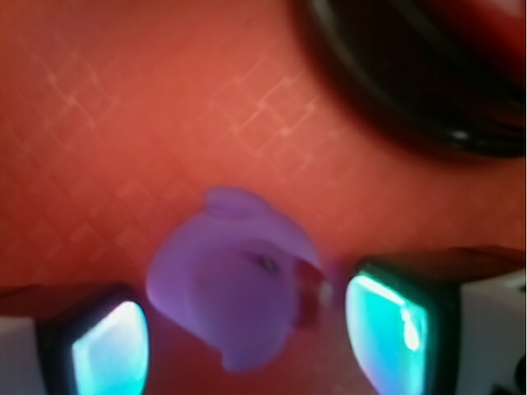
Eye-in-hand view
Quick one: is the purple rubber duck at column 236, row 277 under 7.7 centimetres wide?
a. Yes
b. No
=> a
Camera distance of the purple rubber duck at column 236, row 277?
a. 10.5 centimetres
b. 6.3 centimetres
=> b
